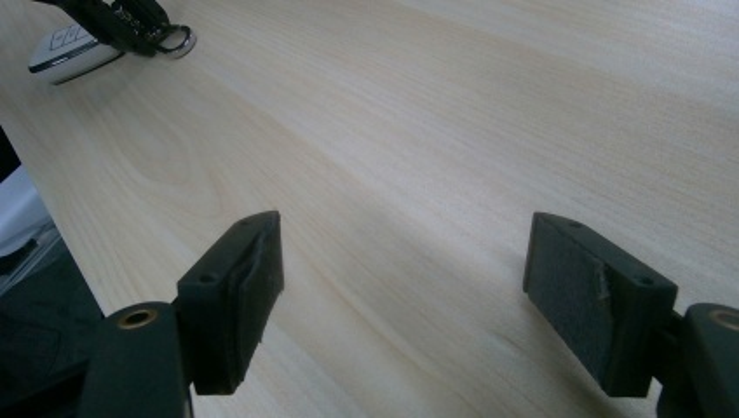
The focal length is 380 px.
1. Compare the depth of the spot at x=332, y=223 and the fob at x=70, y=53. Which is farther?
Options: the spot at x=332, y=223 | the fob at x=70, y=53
the fob at x=70, y=53
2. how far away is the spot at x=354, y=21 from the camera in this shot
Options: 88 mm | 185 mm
185 mm
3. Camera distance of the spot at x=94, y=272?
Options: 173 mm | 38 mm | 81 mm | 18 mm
173 mm
